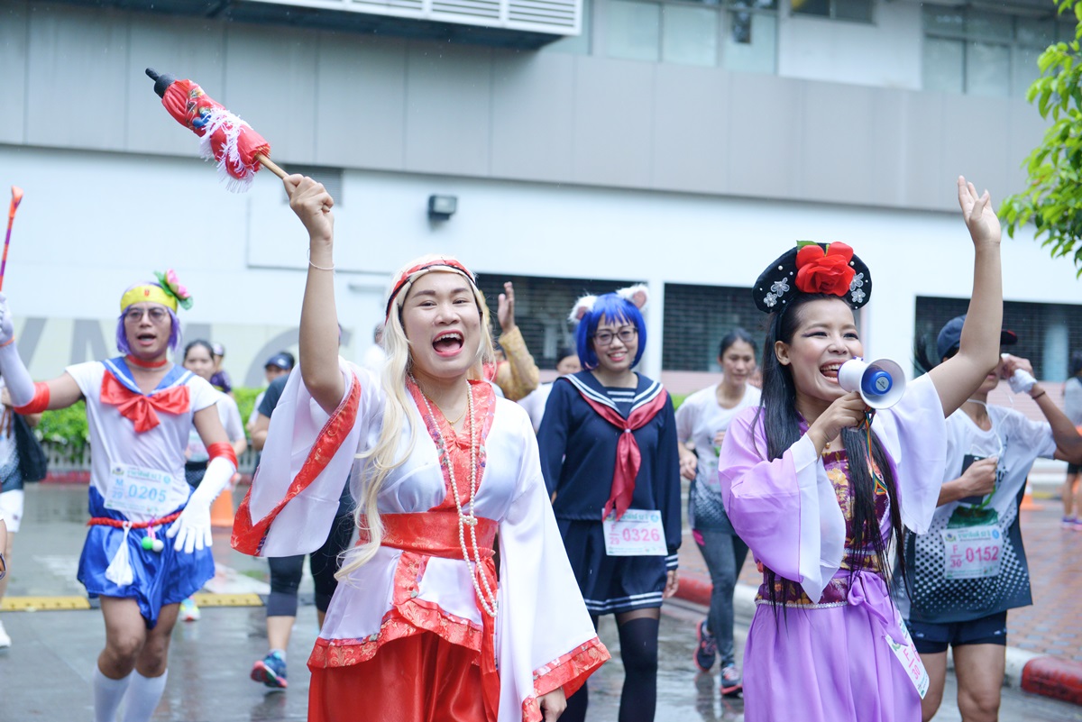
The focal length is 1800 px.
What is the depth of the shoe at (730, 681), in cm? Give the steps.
Opposite edges: (731, 663), (730, 697)
Physical span across the view ~ 14.2 cm
Apparent span = sqrt((731 - 730)**2 + (697 - 663)**2) = 34 px
Depth = focal length * physical span / apparent span = 1800 * 14.2 / 34 = 751.8 cm
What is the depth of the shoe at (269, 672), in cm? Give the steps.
Opposite edges: (250, 675), (287, 675)
Physical span across the view ~ 15.8 cm
Apparent span = 287 - 250 = 37 px
Depth = focal length * physical span / apparent span = 1800 * 15.8 / 37 = 768.6 cm
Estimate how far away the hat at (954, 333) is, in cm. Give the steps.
Opposite edges: (937, 353), (1016, 334)
Physical span across the view ~ 24.2 cm
Apparent span = sqrt((1016 - 937)**2 + (353 - 334)**2) = 81 px
Depth = focal length * physical span / apparent span = 1800 * 24.2 / 81 = 537.8 cm
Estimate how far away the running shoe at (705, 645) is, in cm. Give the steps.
Opposite edges: (706, 620), (701, 671)
Physical span across the view ~ 23.7 cm
Apparent span = sqrt((706 - 701)**2 + (671 - 620)**2) = 51 px
Depth = focal length * physical span / apparent span = 1800 * 23.7 / 51 = 836.5 cm
